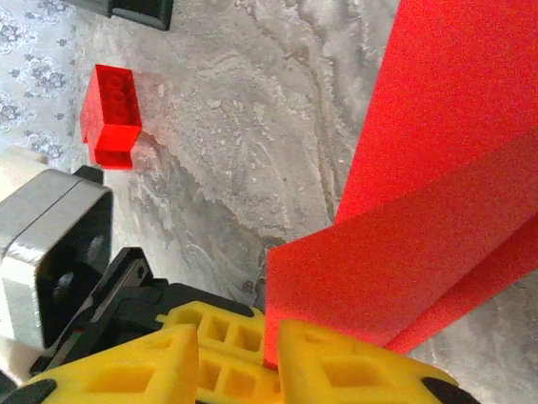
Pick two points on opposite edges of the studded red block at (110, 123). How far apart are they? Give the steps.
Physical size ≈ 8.9 cm
Opposite edges: (110, 67), (110, 169)
Size in pixels = 169 − 67 = 102 px
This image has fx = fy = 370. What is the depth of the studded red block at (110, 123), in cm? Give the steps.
Depth = focal length × physical size / size in pixels = 370 × 8.9 / 102 = 32.3 cm
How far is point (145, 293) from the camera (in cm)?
15.9
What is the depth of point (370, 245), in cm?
6.5
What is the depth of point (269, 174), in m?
0.171
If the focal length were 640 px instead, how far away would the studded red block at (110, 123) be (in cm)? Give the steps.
Depth = focal length × physical size / size in pixels = 640 × 8.9 / 102 = 55.8 cm
